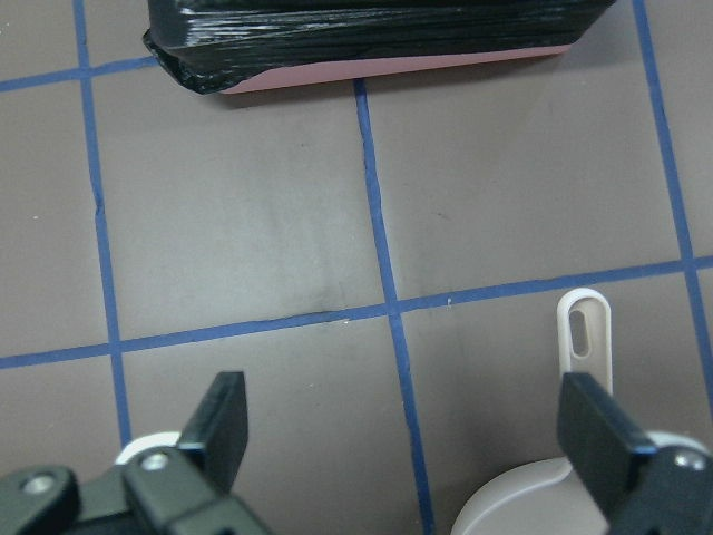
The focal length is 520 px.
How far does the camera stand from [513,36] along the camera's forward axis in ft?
1.255

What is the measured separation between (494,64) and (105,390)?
0.422 m

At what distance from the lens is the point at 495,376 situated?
0.408 m

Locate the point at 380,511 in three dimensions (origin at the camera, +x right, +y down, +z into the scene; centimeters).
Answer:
(1.5, 19.3, 40.5)

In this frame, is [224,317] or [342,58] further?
[224,317]

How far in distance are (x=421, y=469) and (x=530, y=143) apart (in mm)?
277

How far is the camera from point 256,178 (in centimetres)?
43.5

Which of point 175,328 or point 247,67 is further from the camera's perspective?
point 175,328

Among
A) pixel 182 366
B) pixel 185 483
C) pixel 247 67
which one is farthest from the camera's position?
pixel 182 366

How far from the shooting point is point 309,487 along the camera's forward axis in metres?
0.409

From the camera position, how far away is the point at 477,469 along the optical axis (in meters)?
0.403

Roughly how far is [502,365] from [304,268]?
17.7 cm

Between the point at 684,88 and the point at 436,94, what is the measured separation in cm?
20.2

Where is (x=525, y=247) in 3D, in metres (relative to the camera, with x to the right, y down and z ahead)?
(0.132, -0.014, 0.415)

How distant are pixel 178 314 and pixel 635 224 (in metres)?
0.379

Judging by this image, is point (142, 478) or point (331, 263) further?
point (331, 263)

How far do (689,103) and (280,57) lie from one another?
0.330m

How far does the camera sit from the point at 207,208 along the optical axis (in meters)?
0.436

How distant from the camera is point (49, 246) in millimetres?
442

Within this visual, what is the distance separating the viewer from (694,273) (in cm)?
40.6

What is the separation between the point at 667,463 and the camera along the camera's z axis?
99mm

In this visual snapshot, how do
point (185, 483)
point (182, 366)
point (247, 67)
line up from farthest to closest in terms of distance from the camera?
point (182, 366)
point (247, 67)
point (185, 483)

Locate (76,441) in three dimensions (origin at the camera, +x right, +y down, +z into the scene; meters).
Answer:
(-0.235, 0.145, 0.423)
